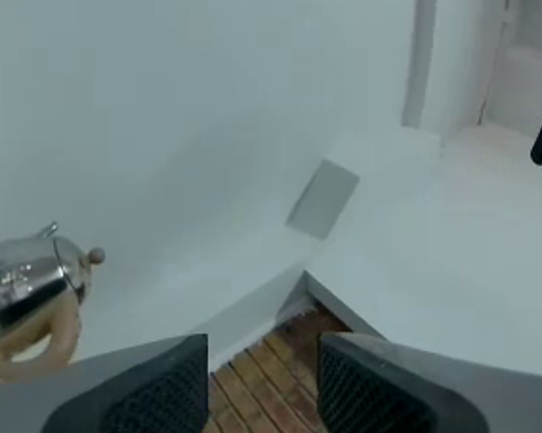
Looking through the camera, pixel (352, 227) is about 86.5 centimetres away.
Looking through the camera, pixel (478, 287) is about 71.1 centimetres away.
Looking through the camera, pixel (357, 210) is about 83.9 centimetres away.
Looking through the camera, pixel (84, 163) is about 45.7 centimetres away.
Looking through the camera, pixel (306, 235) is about 85.0 centimetres away.
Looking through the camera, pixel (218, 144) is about 61.9 centimetres away.
